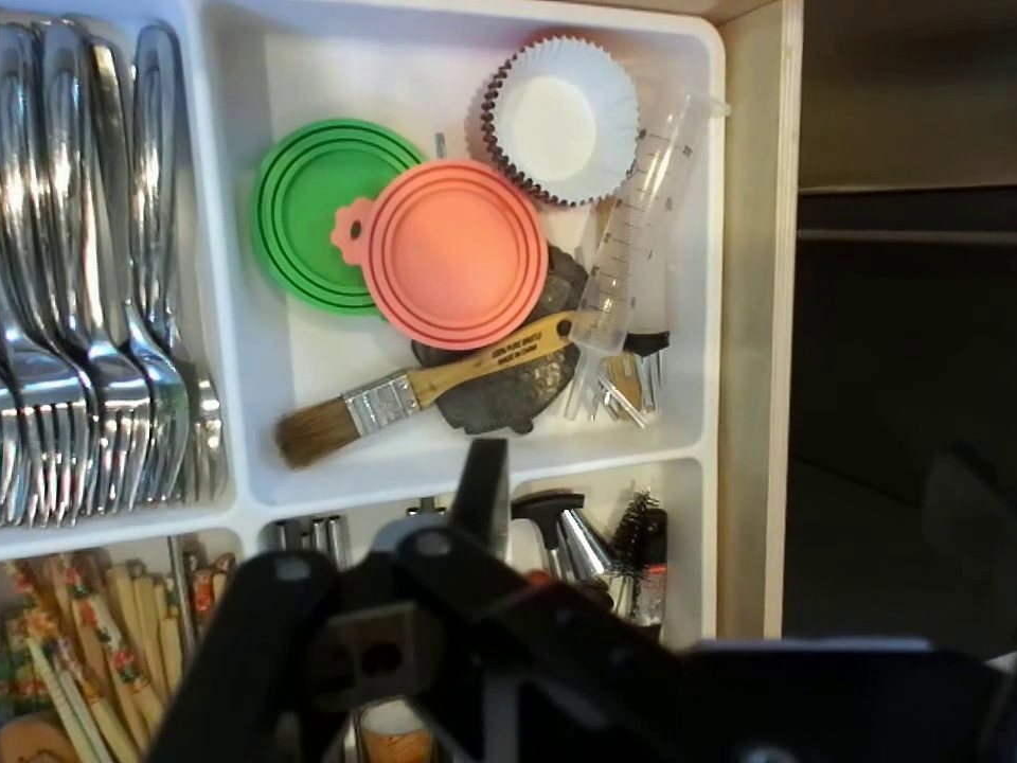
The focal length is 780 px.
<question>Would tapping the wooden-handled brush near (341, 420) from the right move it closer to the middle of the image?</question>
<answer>no</answer>
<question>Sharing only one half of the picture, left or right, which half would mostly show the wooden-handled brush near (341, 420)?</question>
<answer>left</answer>
